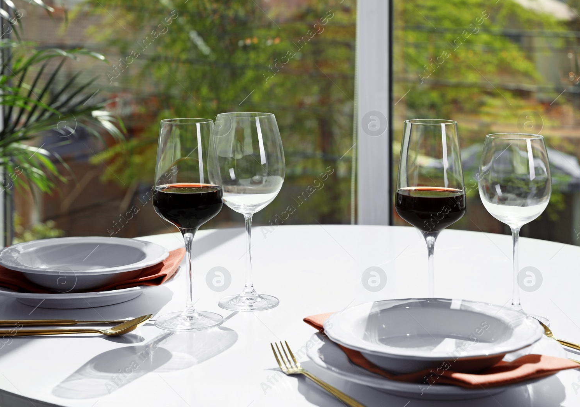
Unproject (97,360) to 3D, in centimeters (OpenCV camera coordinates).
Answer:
(-22, 18, 69)

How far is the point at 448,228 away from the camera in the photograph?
2563mm

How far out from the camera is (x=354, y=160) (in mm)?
2590

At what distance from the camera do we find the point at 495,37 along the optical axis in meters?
3.31

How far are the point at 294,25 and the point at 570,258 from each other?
3.19 meters

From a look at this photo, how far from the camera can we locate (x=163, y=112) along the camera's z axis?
13.7 feet

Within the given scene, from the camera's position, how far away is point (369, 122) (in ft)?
7.89

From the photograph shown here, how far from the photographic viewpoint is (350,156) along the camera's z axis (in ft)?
13.1

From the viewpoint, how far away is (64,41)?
13.2ft

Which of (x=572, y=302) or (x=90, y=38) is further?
(x=90, y=38)

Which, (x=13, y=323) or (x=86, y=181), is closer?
(x=13, y=323)

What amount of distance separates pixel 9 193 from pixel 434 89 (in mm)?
2348

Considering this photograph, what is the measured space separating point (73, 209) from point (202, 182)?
353 centimetres

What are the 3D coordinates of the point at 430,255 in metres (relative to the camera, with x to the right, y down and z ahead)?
(0.18, 0.07, 0.78)

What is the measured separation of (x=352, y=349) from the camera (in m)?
0.61

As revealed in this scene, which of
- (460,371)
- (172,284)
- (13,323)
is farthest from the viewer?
(172,284)

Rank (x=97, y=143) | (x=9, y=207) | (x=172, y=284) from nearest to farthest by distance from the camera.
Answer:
(x=172, y=284) < (x=9, y=207) < (x=97, y=143)

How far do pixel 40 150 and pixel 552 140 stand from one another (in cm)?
243

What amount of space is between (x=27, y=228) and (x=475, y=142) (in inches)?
111

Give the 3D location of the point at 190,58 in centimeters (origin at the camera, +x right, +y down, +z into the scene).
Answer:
(-68, -99, 409)

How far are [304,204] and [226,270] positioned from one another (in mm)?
3166

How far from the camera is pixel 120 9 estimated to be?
13.2 ft

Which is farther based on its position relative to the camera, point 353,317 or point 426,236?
point 426,236
